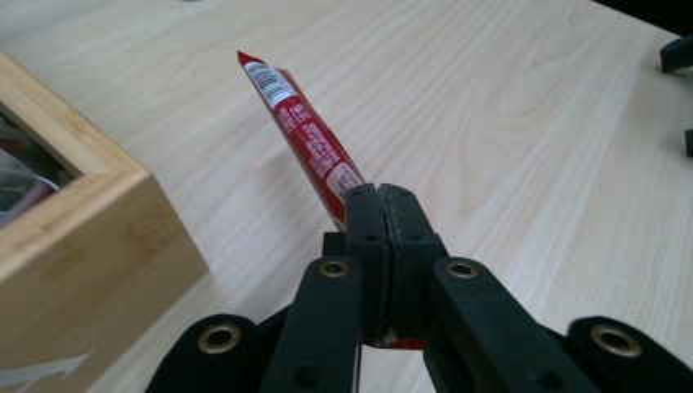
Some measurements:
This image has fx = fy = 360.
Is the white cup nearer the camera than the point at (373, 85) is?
can't see any white cup

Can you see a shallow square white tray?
no

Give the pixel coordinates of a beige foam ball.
no beige foam ball in view

